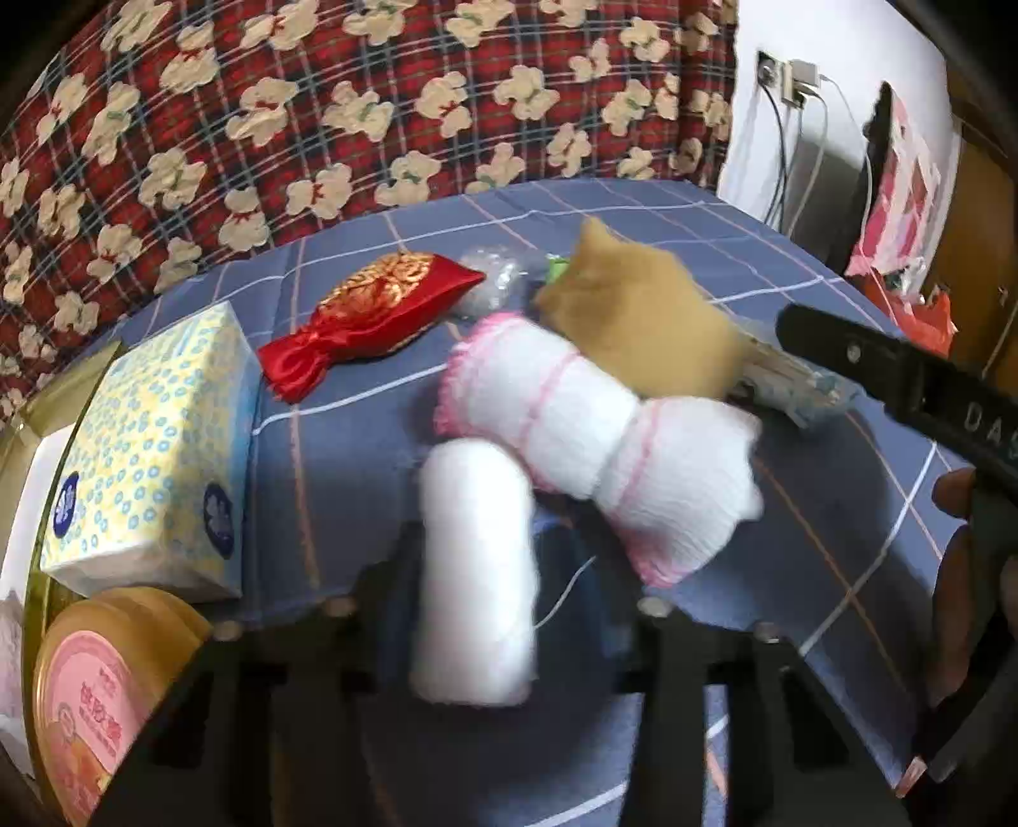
In the wrist camera's frame, what's the left/right, up/down and forward/back translation from the pink-trimmed white towel roll at x=573, y=446 to the white rolled cloth at x=474, y=573?
(A) right 0.026 meters, up 0.032 meters, back 0.006 meters
(B) left 0.026 meters, down 0.032 meters, back 0.006 meters
(C) right 0.026 meters, down 0.032 meters, back 0.006 meters
(D) left 0.026 meters, up 0.032 meters, back 0.006 meters
(B)
Horizontally in the photo, is the path from the pink-trimmed white towel roll at x=573, y=446 to the red satin pouch at x=376, y=319 to the right or to the left?
(A) left
(B) right
(A)
does moving the pink-trimmed white towel roll at x=573, y=446 to the red satin pouch at x=376, y=319 mean bringing it closer to the camera or farther from the camera?
(A) farther
(B) closer
(A)
Is the white rolled cloth at x=474, y=573 to the right of the tan cloth at x=643, y=325 or to the left of it, in the image?
(A) right
(B) left
(B)
On screen, must the white rolled cloth at x=474, y=573 move down or up to reach the red satin pouch at x=376, y=319?
(A) up
(B) down
(A)
To head to the tan cloth at x=643, y=325, should the white rolled cloth at x=474, y=573 move down or up in the image?
(A) down
(B) up
(B)
